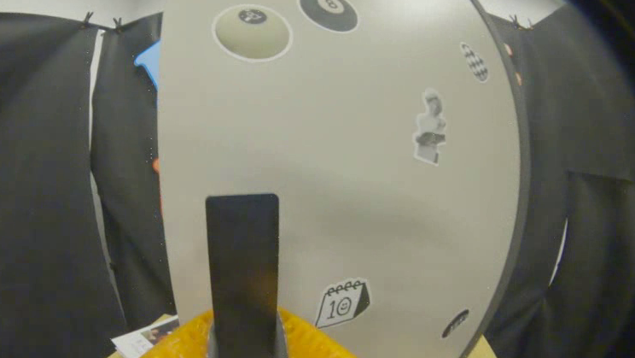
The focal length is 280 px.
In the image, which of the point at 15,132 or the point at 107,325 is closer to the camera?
the point at 15,132

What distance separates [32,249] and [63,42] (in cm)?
94.6

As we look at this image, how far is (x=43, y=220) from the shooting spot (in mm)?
541

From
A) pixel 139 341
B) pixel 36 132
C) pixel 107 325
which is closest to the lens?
pixel 139 341

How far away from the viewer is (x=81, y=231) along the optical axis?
0.665 metres

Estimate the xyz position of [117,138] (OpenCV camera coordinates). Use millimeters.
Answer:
(-688, -186, 775)

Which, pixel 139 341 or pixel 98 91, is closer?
pixel 139 341

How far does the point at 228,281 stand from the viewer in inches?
4.16

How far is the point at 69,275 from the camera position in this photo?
585mm

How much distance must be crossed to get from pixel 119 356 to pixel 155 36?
52.08 inches

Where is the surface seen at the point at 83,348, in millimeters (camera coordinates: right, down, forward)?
(-815, 724, 533)

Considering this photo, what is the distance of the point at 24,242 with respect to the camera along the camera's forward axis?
0.457 metres

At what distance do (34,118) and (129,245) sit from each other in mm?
657

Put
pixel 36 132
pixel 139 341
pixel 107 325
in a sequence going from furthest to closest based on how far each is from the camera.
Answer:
pixel 107 325 > pixel 36 132 > pixel 139 341

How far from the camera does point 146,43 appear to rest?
814mm

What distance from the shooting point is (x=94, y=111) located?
0.767 m

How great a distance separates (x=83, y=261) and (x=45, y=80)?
0.803 m

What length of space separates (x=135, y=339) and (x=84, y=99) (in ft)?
3.215

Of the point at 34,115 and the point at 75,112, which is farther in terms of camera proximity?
the point at 75,112

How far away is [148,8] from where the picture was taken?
48.11 inches

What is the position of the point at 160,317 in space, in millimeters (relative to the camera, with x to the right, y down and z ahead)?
(-543, 580, 754)

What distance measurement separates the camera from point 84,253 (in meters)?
0.656

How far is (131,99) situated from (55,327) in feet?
3.358
